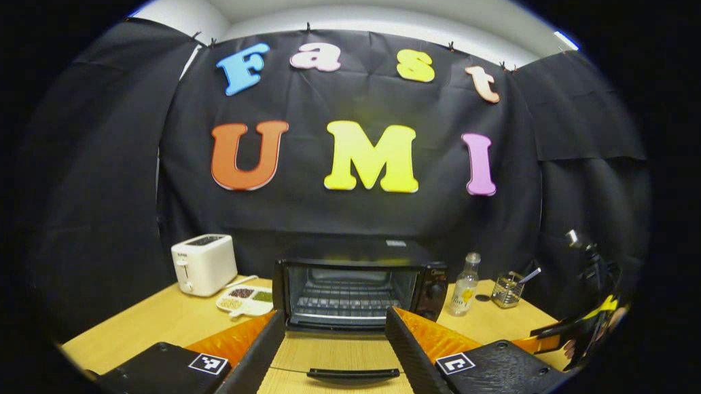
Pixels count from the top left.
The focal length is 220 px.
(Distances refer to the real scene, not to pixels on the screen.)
Q1. What is the Euclidean distance between pixel column 395, row 212 and pixel column 322, row 306?
A1. 439 mm

Q2. How much farther from the camera is pixel column 395, row 212 than pixel column 274, row 305?
A2. 392 mm

Q3. Depth to pixel column 168, row 150, please.
A3. 616 mm

Q4. Where along the depth axis is pixel column 322, row 306, counting from the camera?
A4. 418 mm

